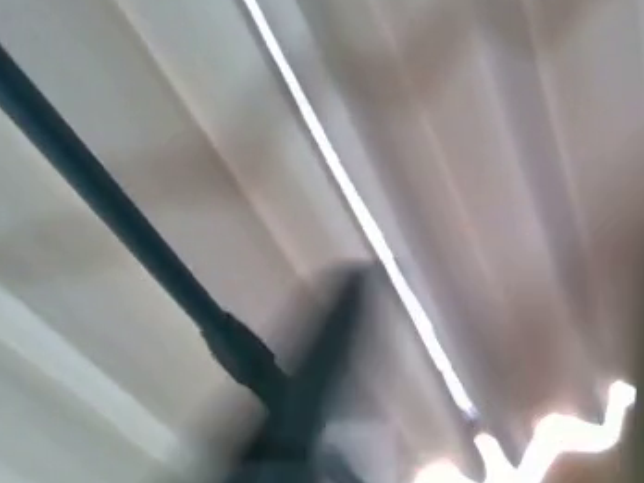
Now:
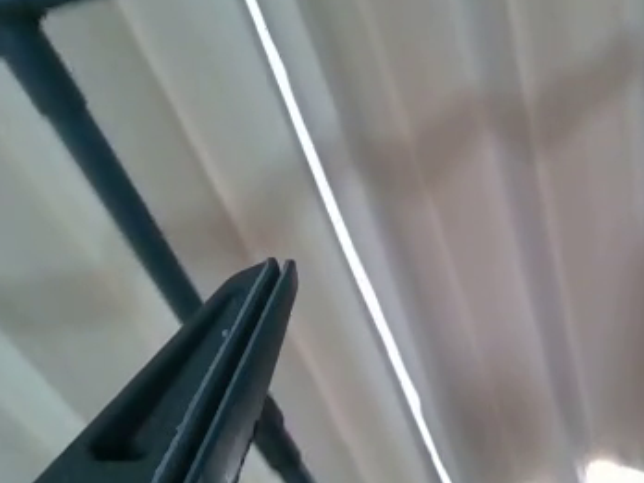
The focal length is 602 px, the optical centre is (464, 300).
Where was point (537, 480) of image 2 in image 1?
[559, 399]
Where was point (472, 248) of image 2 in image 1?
[473, 163]
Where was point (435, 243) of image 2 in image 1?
[432, 159]
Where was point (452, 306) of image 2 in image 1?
[457, 226]
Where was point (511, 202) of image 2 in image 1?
[511, 109]
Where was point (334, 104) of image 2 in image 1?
[304, 11]
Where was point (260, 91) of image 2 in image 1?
[221, 2]
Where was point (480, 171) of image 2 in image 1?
[473, 76]
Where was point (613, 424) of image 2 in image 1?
[635, 339]
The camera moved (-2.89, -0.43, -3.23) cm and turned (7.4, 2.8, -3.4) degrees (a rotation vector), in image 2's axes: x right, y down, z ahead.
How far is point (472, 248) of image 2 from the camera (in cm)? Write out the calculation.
Same point in image 1: (473, 163)
Lens distortion: small
Without the rotation = (473, 163) rotated by (-7.4, -2.8, 3.4) degrees = (449, 243)
Shift in x = 449 - 472 = -23 px
Pixels from centre = 449 - 464 = -15 px
Depth = (focal length * move right - pixels from centre * move ahead) / shift = (602 * (-2.89) - (-15) * (-3.23)) / (-23) = (-1739.78 - 48.45) / (-23) = -1788.23 / (-23) = 77.7 cm
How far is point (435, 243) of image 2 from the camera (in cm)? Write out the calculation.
Same point in image 1: (432, 159)
Lens distortion: small
Without the rotation = (432, 159) rotated by (-7.4, -2.8, 3.4) degrees = (409, 236)
Shift in x = 409 - 435 = -26 px
Pixels from centre = 409 - 464 = -55 px
Depth = (focal length * move right - pixels from centre * move ahead) / shift = (602 * (-2.89) - (-55) * (-3.23)) / (-26) = (-1739.78 - 177.65) / (-26) = -1917.43 / (-26) = 73.7 cm
